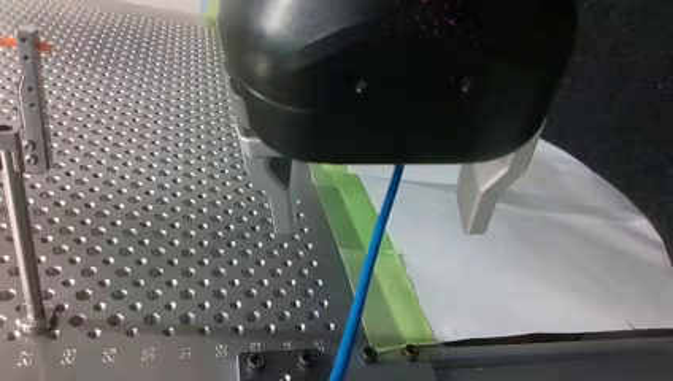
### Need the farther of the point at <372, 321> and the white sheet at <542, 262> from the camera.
The white sheet at <542, 262>

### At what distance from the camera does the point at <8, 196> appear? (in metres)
0.220 metres

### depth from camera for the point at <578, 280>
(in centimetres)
44.0 centimetres

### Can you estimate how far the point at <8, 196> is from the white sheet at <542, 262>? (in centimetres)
41.3 centimetres

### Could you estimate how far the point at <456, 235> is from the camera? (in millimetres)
448 millimetres

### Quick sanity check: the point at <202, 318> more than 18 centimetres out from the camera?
Yep

